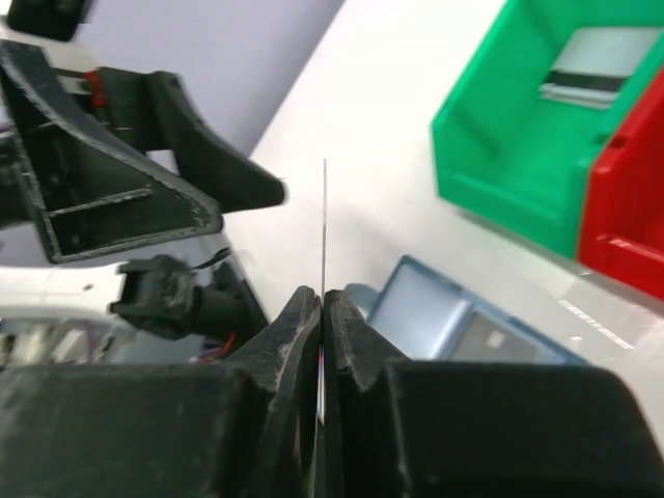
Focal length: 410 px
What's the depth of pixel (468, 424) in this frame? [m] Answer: 0.030 m.
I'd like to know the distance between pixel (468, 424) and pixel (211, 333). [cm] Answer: 51.6 cm.
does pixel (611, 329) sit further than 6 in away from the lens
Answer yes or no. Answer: Yes.
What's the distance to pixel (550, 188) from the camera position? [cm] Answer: 29.5 cm.
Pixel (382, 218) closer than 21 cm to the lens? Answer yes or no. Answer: No.
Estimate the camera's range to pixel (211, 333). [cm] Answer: 51.1 cm.
